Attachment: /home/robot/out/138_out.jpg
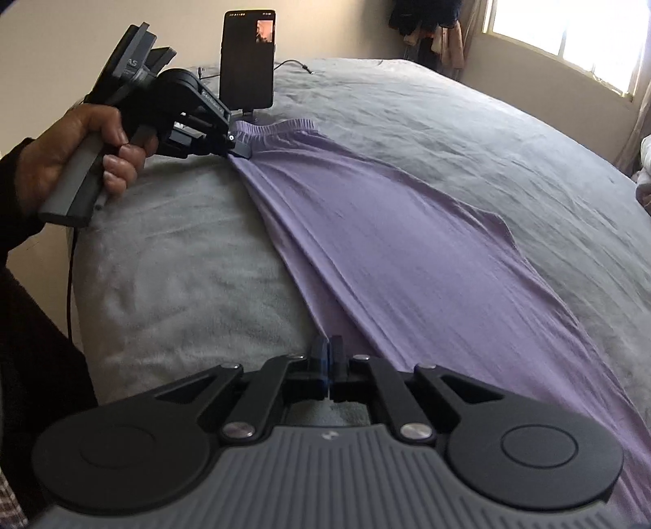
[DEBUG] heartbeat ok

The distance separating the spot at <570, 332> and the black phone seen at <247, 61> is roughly 493 mm.
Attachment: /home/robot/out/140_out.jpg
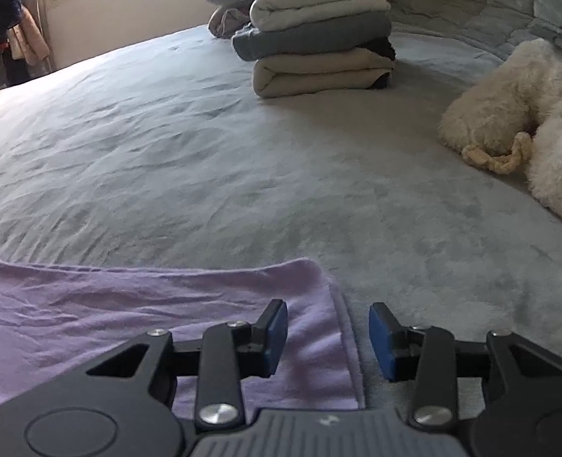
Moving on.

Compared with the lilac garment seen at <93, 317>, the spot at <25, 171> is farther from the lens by 252 mm.
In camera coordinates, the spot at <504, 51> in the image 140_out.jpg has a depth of 442 mm.
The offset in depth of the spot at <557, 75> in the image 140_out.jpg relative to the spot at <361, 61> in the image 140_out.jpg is -194 mm.
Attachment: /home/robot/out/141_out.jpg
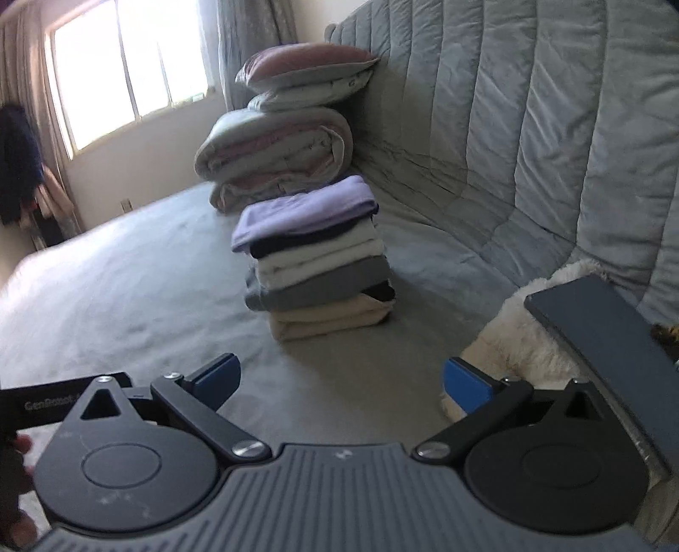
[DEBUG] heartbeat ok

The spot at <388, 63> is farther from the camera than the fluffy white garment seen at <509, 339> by 503 mm.
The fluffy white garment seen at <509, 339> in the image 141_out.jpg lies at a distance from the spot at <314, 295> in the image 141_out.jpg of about 236 mm.
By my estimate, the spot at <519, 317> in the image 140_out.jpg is 156 mm from the camera.
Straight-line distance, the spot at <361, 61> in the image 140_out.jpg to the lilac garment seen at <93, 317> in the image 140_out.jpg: 414 mm.
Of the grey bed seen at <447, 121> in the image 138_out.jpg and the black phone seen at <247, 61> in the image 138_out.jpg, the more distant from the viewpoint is the grey bed.
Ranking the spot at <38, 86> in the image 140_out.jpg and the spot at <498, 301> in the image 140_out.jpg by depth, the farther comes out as the spot at <38, 86> in the image 140_out.jpg.
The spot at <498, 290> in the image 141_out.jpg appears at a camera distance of 420 mm.
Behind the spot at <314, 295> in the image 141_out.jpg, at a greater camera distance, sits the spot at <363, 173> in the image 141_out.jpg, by 552 mm.
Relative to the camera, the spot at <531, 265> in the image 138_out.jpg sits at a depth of 238 mm.
